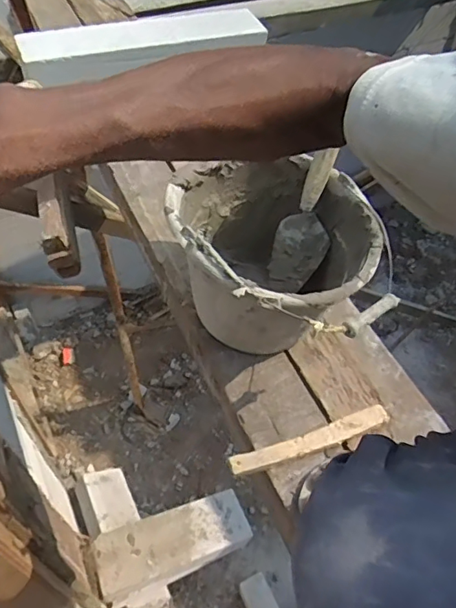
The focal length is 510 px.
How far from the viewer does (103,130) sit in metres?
0.290

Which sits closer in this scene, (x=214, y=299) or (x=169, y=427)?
(x=214, y=299)

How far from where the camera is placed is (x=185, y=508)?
2.168 meters

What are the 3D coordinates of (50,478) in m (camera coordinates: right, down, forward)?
(-0.806, 0.789, 2.401)

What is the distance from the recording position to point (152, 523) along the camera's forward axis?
2071mm

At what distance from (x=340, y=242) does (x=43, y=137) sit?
1.781 ft

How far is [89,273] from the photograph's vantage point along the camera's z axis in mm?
2881

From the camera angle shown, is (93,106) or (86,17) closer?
(93,106)

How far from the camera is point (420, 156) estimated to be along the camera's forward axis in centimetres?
29.6

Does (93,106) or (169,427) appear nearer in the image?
(93,106)

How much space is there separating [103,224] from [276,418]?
99.5 centimetres

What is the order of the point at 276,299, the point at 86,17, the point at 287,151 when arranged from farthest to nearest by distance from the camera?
1. the point at 86,17
2. the point at 276,299
3. the point at 287,151

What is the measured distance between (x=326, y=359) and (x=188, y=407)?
2116 millimetres

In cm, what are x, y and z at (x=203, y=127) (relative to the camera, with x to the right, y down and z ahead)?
(-1.5, -11.1, 31.6)

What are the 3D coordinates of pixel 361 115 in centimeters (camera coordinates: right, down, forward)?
(8.4, -11.8, 31.4)

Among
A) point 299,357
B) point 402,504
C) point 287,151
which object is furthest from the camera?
point 299,357

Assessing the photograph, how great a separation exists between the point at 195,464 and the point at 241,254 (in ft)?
6.362

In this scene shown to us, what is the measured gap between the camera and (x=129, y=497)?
2526 millimetres

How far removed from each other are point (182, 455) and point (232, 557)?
52.5 centimetres

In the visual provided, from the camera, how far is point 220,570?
2401 mm

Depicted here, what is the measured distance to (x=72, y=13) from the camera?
1.409 metres

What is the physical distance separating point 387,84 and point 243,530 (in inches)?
84.31

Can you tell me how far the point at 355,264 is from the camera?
2.303 feet
